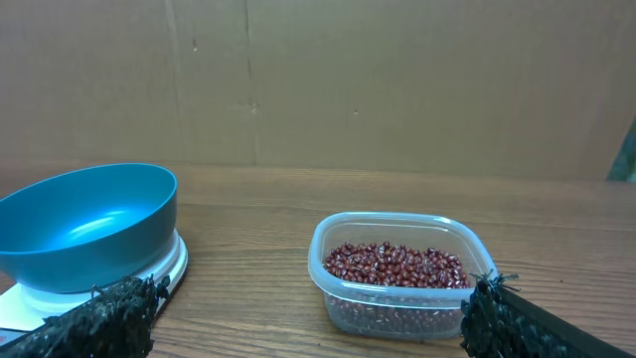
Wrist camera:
[request] Answer right or left: which side of the dark red-brown beans located at (x=392, y=264) is the gripper on in the image?
[reply] left
[request] Going by the photo, to move the dark red-brown beans located at (x=392, y=264) to where the round blue bowl located at (x=89, y=219) is, would you go right or left?
[reply] left
[request] I need the white scale located at (x=175, y=268) at the dark red-brown beans located at (x=392, y=264). Do I move it left or right in the picture?
[reply] right
